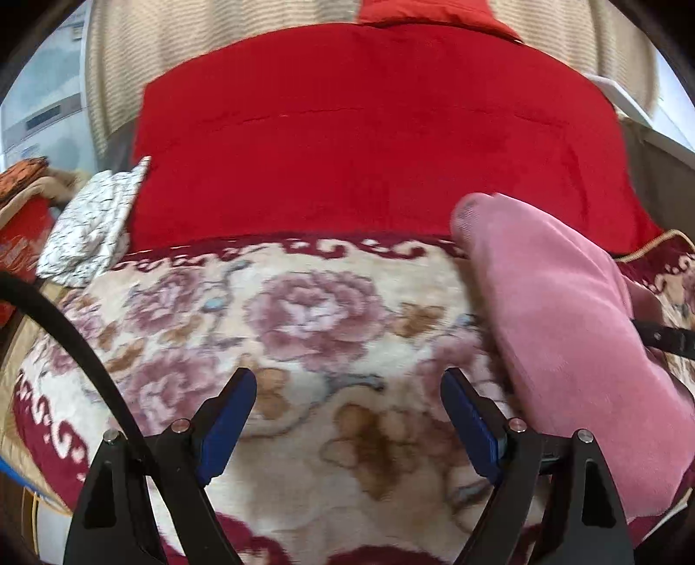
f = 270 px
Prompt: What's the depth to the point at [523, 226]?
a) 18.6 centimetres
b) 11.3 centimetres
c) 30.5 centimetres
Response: a)

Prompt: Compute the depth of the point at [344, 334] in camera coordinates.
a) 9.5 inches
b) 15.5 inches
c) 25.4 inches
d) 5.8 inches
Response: a)

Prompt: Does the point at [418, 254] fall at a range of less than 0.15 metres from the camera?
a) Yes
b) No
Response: b)

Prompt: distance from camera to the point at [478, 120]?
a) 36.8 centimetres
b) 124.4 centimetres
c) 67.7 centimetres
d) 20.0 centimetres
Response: a)

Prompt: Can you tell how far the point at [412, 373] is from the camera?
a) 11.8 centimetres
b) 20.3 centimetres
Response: b)

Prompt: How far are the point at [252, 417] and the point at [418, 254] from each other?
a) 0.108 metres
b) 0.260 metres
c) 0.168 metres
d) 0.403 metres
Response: b)

